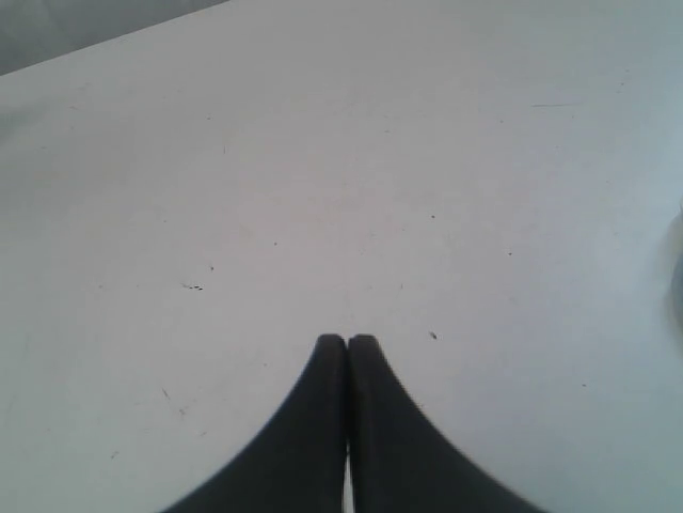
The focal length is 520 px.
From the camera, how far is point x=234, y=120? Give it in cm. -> The distance from the camera to point x=234, y=120 is 45.0 cm.
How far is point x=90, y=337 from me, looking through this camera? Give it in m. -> The z-distance from the camera to point x=90, y=337 is 0.312 m.
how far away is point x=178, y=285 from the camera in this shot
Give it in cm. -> From where the picture was taken, point x=178, y=285 is about 32.5 cm away.
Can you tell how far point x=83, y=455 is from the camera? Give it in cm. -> Point x=83, y=455 appears at a camera distance of 26.0 cm.
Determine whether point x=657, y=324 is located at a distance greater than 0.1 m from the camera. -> yes
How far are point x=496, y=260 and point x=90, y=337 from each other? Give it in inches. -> The distance from point x=496, y=260 to point x=90, y=337 is 9.4 in.
